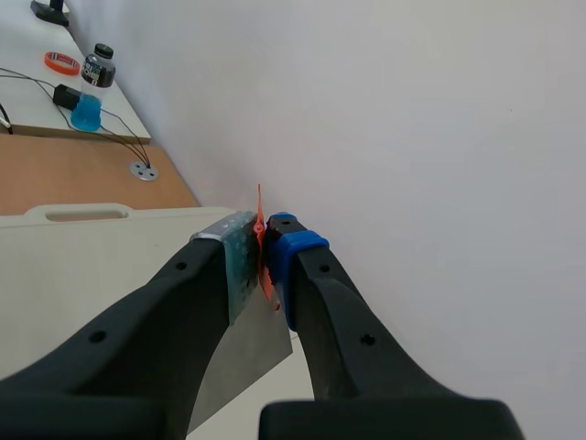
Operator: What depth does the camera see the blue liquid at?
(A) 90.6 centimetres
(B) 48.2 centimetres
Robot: A
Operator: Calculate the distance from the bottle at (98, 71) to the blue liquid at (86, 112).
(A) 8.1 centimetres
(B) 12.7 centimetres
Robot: B
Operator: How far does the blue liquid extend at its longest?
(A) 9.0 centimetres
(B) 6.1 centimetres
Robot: A
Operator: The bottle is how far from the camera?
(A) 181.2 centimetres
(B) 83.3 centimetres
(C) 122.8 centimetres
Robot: B
